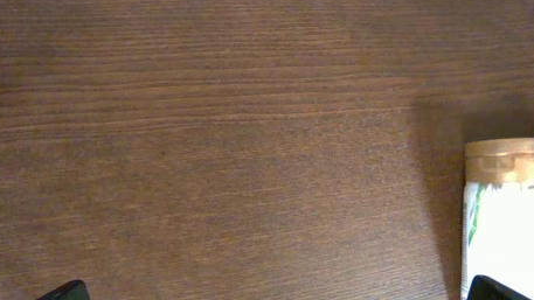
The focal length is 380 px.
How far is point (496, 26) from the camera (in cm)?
29.7
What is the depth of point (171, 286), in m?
0.232
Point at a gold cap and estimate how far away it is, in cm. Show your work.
Pixel: (507, 159)
Endpoints: (505, 139), (508, 181)
Apparent size = √((508 − 505)² + (181 − 139)²) = 42 px
Physical size ≈ 2.7 cm
Depth = focal length × physical size ÷ apparent size = 380 × 2.7 ÷ 42 = 24.4 cm
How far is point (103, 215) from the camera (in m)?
0.228
